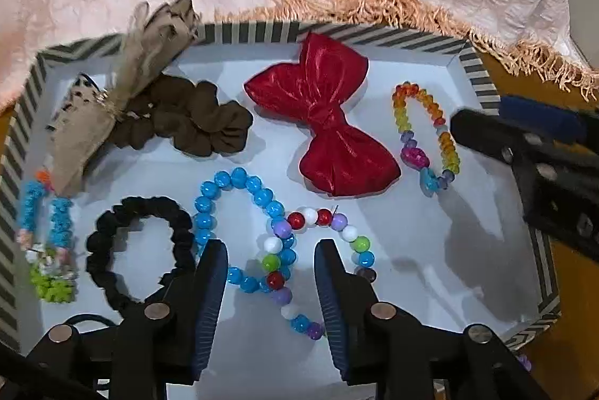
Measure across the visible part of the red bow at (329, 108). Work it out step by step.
Real span ≈ 9.5 cm
Edge pixels: (298, 63), (383, 188)
Apparent span = sqrt((383 - 298)^2 + (188 - 63)^2) = 151 px
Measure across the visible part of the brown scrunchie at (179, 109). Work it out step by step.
Real span ≈ 3.9 cm
Edge pixels: (179, 149), (186, 79)
Apparent span = sqrt((186 - 179)^2 + (149 - 79)^2) = 70 px
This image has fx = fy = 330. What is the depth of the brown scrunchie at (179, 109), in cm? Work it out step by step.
Distance = focal length * real span / apparent span = 330 * 3.9 / 70 = 18.4 cm
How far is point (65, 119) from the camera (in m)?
0.15
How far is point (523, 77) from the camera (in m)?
0.27
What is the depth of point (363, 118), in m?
0.22
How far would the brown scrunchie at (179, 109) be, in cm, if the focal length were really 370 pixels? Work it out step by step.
Distance = focal length * real span / apparent span = 370 * 3.9 / 70 = 20.6 cm
